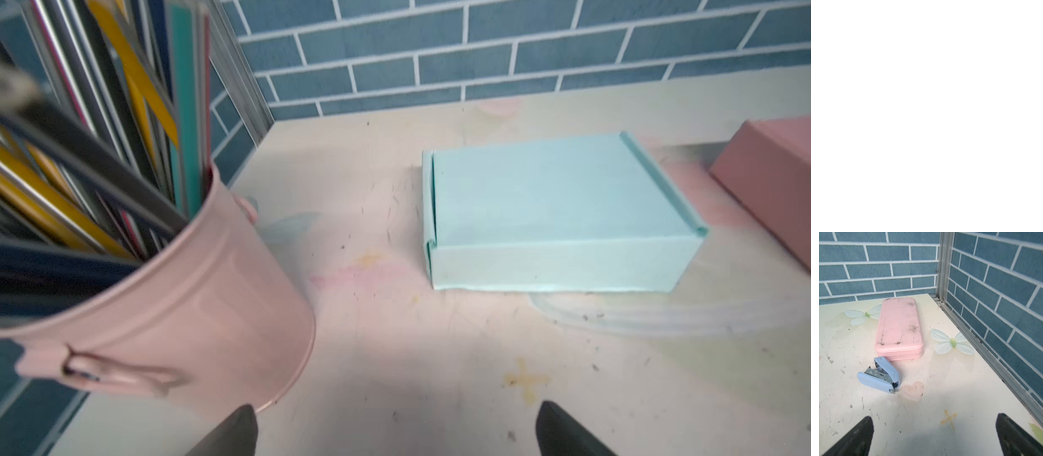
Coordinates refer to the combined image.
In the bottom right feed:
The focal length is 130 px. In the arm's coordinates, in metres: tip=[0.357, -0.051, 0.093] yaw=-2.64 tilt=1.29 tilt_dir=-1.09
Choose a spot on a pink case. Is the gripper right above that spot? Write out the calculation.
Pink case: pixel (899, 326)
Spot straight below the gripper: (928, 449)
Offset right in the image: about -0.064 m
Offset up in the image: about 0.189 m
Image right, in the arm's axes = (cos(yaw), sin(yaw)) = (cos(-2.64), sin(-2.64)) = (-0.877, -0.481)
Image up, in the arm's axes = (-sin(yaw), cos(yaw)) = (0.481, -0.877)
Move = offset right * image right + offset up * image up = -0.064 * (-0.877, -0.481) + 0.189 * (0.481, -0.877) = (0.147, -0.135) m
New position = tip + move = (0.357, -0.051) + (0.147, -0.135) = (0.504, -0.186) m
Distance to move = sqrt(0.147^2 + (-0.135)^2) = 0.200 m
Lined up (within 0.02 m)? 0.200 >= 0.02, so no
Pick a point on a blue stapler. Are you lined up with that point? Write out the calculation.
Blue stapler: pixel (878, 376)
Spot straight below the gripper: (928, 449)
Offset right in the image: about -0.076 m
Offset up in the image: about 0.078 m
Image right, in the arm's axes = (cos(yaw), sin(yaw)) = (cos(-2.64), sin(-2.64)) = (-0.877, -0.481)
Image up, in the arm's axes = (-sin(yaw), cos(yaw)) = (0.481, -0.877)
Move = offset right * image right + offset up * image up = -0.076 * (-0.877, -0.481) + 0.078 * (0.481, -0.877) = (0.104, -0.032) m
New position = tip + move = (0.357, -0.051) + (0.104, -0.032) = (0.461, -0.083) m
Distance to move = sqrt(0.104^2 + (-0.032)^2) = 0.109 m
Lined up (within 0.02 m)? 0.109 >= 0.02, so no
